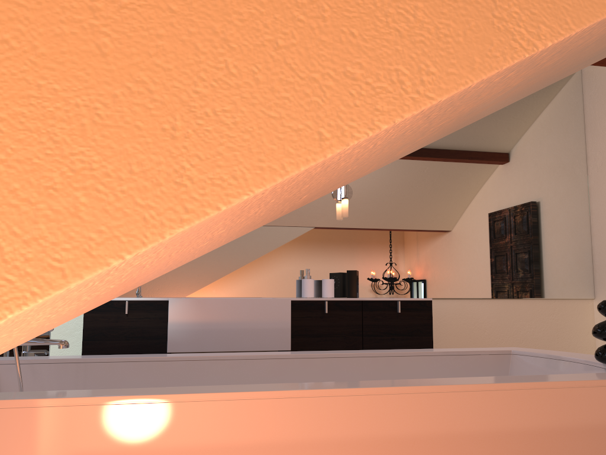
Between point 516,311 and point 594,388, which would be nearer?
point 594,388

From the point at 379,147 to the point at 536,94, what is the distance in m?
3.75

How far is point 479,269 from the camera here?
344cm

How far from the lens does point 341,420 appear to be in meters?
1.22

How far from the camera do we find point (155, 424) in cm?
114

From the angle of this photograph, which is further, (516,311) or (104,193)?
(516,311)

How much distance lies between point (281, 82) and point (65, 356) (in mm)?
1753

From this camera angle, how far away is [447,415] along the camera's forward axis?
4.17 ft

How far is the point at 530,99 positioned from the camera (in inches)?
145

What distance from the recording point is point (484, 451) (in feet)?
4.22

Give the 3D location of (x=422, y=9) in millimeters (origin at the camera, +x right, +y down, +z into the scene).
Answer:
(82, -164, 361)

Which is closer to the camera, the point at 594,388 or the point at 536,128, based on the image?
the point at 594,388

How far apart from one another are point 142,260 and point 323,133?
0.14 metres

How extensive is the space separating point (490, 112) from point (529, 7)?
0.51 m

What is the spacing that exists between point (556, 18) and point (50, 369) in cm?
181

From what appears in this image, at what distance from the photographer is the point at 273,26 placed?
0.34 m

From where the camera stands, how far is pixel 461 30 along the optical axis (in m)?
0.36

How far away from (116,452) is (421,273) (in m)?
2.53

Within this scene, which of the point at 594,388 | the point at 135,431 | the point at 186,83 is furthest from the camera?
the point at 594,388

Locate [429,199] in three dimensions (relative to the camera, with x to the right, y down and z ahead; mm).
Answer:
(830, -321, 3427)

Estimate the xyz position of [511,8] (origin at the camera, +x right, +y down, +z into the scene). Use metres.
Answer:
(0.15, -0.17, 0.37)

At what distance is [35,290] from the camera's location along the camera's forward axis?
0.29m

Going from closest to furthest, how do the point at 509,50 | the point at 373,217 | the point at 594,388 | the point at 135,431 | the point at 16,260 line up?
the point at 16,260, the point at 509,50, the point at 135,431, the point at 594,388, the point at 373,217
